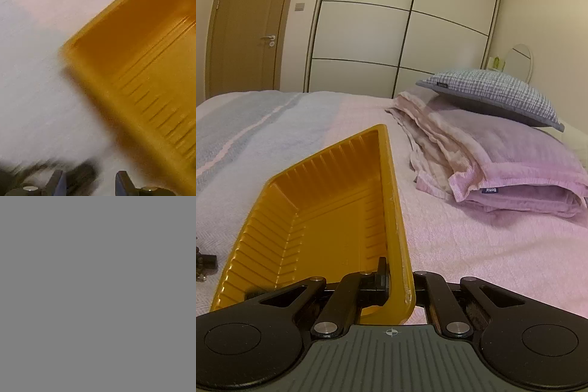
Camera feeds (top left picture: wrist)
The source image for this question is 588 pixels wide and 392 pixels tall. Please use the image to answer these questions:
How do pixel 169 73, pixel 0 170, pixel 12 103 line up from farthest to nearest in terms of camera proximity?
pixel 169 73 → pixel 12 103 → pixel 0 170

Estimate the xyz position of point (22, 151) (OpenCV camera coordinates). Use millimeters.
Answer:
(-69, 48, 242)

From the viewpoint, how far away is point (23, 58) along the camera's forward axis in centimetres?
36.9

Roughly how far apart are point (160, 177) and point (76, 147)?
0.082 meters

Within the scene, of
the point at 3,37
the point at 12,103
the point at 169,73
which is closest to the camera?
the point at 12,103

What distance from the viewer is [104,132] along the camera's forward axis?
0.273 meters

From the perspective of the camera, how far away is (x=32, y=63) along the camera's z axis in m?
0.351

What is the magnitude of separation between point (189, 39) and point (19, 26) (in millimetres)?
300

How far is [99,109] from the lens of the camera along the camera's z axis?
29.3cm

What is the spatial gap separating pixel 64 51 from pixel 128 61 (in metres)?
0.088

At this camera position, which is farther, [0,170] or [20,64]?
[20,64]

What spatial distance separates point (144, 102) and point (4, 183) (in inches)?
7.26

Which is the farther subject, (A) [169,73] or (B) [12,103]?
(A) [169,73]

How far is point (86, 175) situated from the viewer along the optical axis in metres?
0.219

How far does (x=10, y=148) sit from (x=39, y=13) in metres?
0.374

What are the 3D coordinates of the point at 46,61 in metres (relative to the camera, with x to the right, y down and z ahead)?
(-0.068, -0.048, 0.357)

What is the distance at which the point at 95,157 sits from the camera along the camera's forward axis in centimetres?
24.9

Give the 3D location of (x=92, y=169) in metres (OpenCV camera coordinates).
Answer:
(-0.004, 0.061, 0.229)

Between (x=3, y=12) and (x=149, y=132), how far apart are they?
0.451 metres

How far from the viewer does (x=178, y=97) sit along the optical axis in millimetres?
302

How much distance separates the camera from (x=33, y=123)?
0.267 metres

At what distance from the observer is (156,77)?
12.96 inches
